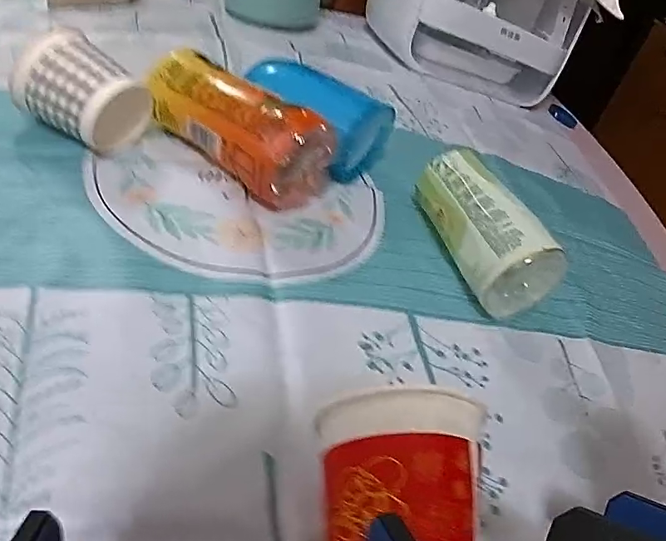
How far from the camera would you say point <17, 263> is? Tell me briefly. Along the camera's viewing axis, point <17, 263> is 23.0cm out.
How far from the camera would you say point <610, 302> is? Tell me briefly. Along the camera's viewing axis, point <610, 302> is 41.0cm out.
How far from the camera would you say point <342, 128> is? Tell me briefly. Along the camera's viewing axis, point <342, 128> is 33.2cm out.
How far from the camera would you say point <56, 201> is? Tell me briefly. Along the camera's viewing axis, point <56, 201> is 26.9cm out.
